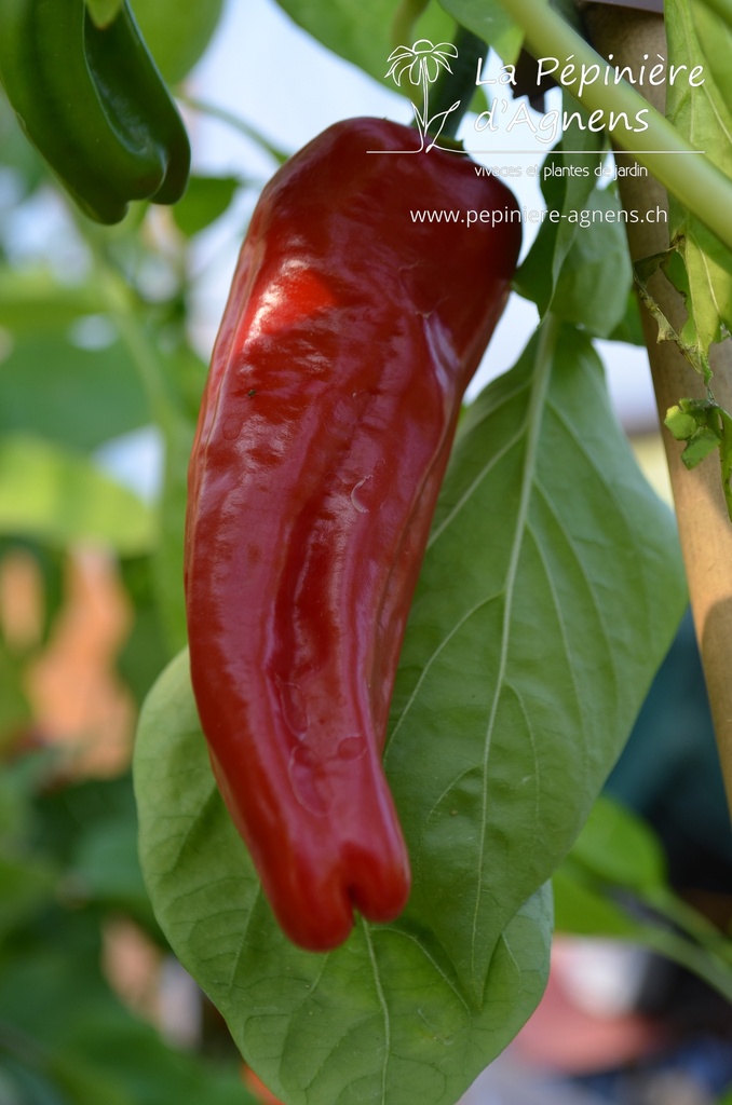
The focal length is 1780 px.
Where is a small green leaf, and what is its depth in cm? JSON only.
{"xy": [596, 270], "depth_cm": 35.5}
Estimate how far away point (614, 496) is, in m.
0.359
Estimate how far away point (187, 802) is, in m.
0.332
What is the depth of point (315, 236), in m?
0.318
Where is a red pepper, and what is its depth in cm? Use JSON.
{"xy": [331, 496], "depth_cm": 30.3}
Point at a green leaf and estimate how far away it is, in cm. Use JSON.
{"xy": [523, 640], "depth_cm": 33.9}
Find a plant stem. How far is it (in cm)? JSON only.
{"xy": [458, 82], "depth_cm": 33.9}
